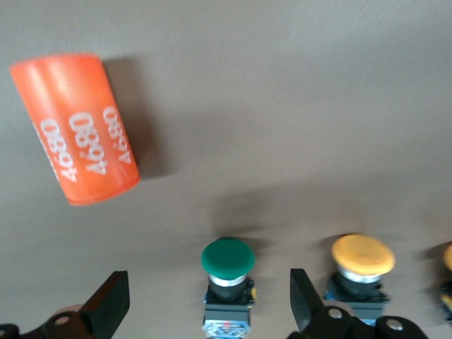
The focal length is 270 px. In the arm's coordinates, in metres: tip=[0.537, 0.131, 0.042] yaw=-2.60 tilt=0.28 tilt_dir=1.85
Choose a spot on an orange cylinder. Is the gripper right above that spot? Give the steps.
Orange cylinder: at (65, 92)
Spot straight below the gripper: (219, 230)
Error right in the picture ≈ -0.077 m
Error up in the picture ≈ 0.106 m
Picture right, in the arm's axes = (cos(yaw), sin(yaw)) = (cos(-2.60), sin(-2.60)) = (-0.857, -0.516)
Picture up, in the arm's axes = (-sin(yaw), cos(yaw)) = (0.516, -0.857)
Move = error right × picture right + error up × picture up = -0.077 × (-0.857, -0.516) + 0.106 × (0.516, -0.857) = (0.121, -0.051) m
New position = tip + move = (0.537, 0.131) + (0.121, -0.051) = (0.658, 0.080) m
Length of the move = √(0.121² + (-0.051)²) = 0.131 m
Lined up (within 0.02 m)? 0.131 ≥ 0.02, so no
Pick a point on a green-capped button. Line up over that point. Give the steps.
Green-capped button: at (228, 258)
Spot straight below the gripper: (219, 230)
Error right in the picture ≈ 0.009 m
Error up in the picture ≈ -0.011 m
Picture right, in the arm's axes = (cos(yaw), sin(yaw)) = (cos(-2.60), sin(-2.60)) = (-0.857, -0.516)
Picture up, in the arm's axes = (-sin(yaw), cos(yaw)) = (0.516, -0.857)
Move = error right × picture right + error up × picture up = 0.009 × (-0.857, -0.516) + (-0.011) × (0.516, -0.857) = (-0.013, 0.005) m
New position = tip + move = (0.537, 0.131) + (-0.013, 0.005) = (0.524, 0.136) m
Length of the move = √((-0.013)² + 0.005²) = 0.014 m
Lined up before the move (within 0.02 m)? 0.014 < 0.02, so yes
